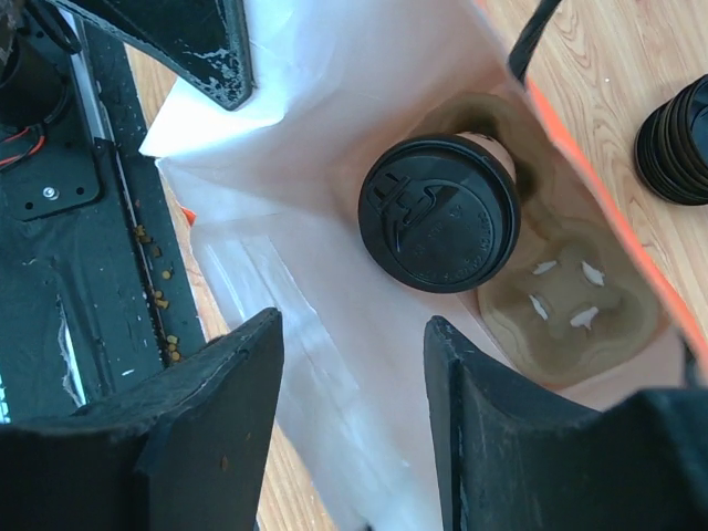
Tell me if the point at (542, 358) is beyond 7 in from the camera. Yes.
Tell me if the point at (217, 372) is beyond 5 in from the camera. No.
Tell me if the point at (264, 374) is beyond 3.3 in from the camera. Yes.
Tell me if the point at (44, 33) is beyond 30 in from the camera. No.
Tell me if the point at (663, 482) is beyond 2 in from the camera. No.
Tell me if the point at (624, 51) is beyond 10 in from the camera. Yes.
